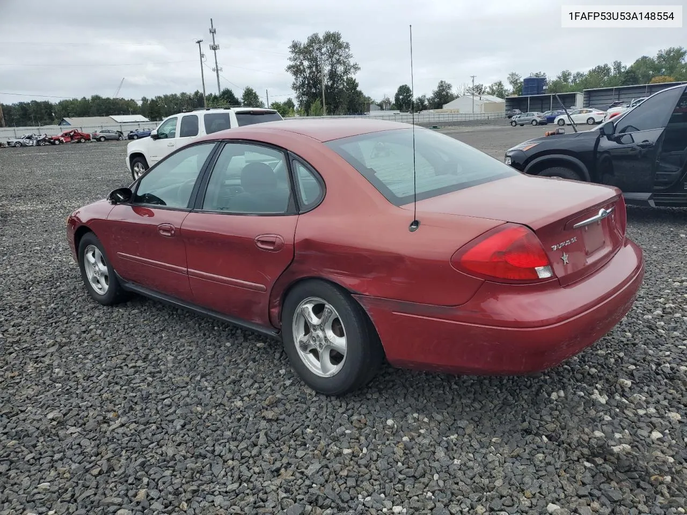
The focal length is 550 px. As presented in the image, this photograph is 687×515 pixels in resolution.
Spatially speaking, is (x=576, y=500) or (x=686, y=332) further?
(x=686, y=332)

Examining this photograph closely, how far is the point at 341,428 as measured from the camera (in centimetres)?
281

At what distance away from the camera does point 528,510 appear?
2188 mm

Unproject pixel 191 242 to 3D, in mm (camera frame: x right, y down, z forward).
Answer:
(-1004, -101, 3607)

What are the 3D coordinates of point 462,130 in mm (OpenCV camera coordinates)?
(9059, -9629, 41344)

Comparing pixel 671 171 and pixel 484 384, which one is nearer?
pixel 484 384

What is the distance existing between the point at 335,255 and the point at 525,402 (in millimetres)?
1301

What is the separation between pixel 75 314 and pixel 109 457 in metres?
2.34

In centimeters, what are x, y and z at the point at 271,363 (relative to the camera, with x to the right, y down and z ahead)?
(-47, 69, 356)

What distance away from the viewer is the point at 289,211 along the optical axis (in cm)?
310

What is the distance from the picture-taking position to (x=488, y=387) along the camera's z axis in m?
3.12

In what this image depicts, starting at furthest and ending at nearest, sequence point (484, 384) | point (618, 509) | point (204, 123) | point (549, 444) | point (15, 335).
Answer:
point (204, 123), point (15, 335), point (484, 384), point (549, 444), point (618, 509)

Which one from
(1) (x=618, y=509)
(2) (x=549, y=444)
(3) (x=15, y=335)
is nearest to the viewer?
(1) (x=618, y=509)

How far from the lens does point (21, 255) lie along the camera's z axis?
22.8 ft

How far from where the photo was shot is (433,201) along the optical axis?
2.79 meters

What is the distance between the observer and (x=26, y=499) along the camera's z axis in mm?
2393

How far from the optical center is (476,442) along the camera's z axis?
2637 mm

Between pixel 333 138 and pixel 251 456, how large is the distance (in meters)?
1.84

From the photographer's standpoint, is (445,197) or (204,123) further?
(204,123)

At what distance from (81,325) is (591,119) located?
49.1 metres

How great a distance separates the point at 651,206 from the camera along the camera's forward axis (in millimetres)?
6641

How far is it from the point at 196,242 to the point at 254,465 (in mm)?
1573

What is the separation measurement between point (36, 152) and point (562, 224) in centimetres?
3891
